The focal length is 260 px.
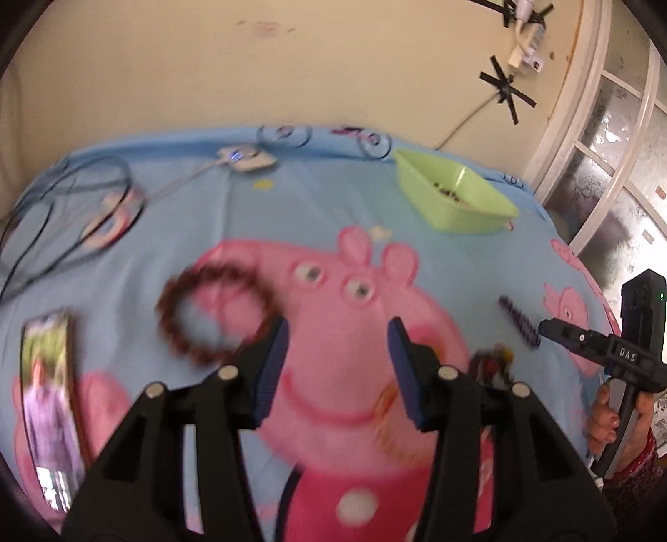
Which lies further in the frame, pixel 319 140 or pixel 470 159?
pixel 470 159

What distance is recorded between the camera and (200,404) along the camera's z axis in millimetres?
60

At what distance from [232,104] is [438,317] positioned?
0.409 meters

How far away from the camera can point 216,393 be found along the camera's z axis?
65 millimetres

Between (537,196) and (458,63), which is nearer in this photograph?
(458,63)

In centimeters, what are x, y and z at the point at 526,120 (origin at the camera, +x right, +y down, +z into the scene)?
(50.1, -38.0, 45.8)

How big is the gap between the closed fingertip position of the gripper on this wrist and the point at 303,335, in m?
0.057

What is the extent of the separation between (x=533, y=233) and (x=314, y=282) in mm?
472

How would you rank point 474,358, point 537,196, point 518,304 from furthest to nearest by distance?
point 537,196
point 518,304
point 474,358

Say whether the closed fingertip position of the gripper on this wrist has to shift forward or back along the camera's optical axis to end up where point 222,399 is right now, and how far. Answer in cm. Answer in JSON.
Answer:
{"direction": "back", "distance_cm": 6.8}

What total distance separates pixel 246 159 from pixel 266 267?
19.7 cm

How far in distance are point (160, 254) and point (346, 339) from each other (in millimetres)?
182

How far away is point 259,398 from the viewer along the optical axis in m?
0.070

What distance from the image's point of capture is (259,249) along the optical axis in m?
0.228

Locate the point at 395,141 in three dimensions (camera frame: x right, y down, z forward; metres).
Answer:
(0.110, -0.228, 0.431)

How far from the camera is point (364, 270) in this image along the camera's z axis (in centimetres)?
23.8

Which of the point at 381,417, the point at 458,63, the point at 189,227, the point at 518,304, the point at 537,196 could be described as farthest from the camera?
the point at 537,196

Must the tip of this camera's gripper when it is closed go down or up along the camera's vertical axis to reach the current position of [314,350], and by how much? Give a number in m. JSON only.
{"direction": "down", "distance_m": 0.026}

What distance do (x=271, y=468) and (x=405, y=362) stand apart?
106 mm

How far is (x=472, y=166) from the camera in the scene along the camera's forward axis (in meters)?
0.498

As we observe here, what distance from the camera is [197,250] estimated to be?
8.29 inches

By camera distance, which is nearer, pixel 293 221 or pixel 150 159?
pixel 293 221

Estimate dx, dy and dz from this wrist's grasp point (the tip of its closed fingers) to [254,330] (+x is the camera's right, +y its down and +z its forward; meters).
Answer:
(-0.059, 0.013, 0.042)

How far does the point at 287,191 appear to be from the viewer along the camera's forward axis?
30.5 centimetres

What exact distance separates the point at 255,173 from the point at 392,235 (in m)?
0.198

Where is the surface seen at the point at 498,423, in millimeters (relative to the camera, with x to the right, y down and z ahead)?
(54, 53, 61)

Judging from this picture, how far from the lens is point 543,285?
0.293 meters
